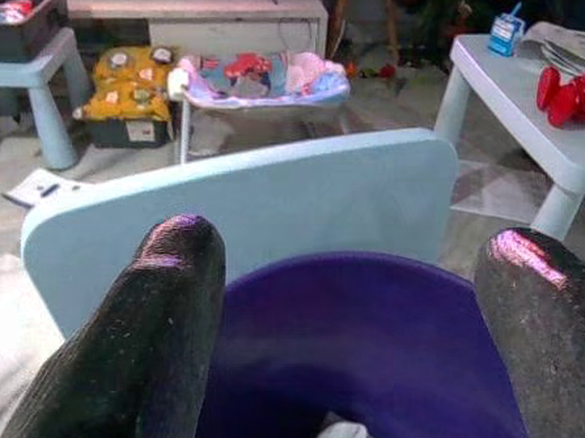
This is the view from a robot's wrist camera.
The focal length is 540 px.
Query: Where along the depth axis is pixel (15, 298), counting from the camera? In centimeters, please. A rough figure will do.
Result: 110cm from the camera.
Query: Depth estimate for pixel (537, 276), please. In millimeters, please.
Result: 82mm.
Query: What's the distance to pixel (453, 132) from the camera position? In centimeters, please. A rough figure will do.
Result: Close to 118cm.
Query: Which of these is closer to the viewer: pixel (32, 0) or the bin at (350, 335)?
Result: The bin at (350, 335) is the nearer one.
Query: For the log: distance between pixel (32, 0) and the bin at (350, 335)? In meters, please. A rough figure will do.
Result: It's about 1.45m.
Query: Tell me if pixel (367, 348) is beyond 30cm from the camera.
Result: yes
